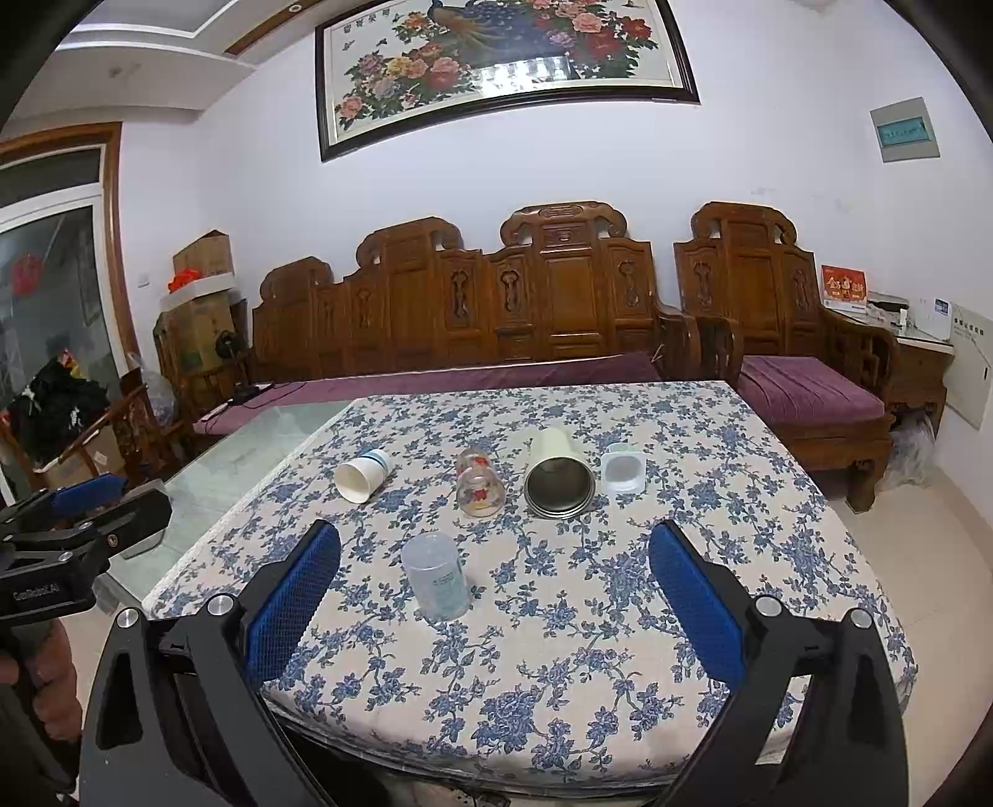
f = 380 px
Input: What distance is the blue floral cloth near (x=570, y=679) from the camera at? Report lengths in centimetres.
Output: Somewhere near 27.3 centimetres.
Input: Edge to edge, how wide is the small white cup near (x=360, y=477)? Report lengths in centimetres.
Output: 6.1 centimetres or so.
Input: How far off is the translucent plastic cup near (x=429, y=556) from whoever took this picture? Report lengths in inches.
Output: The translucent plastic cup near (x=429, y=556) sits about 13.4 inches away.
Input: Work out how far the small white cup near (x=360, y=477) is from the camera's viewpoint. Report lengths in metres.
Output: The camera is 0.558 metres from the small white cup near (x=360, y=477).
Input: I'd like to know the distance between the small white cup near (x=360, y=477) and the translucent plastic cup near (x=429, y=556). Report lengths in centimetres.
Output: That's roughly 26.4 centimetres.
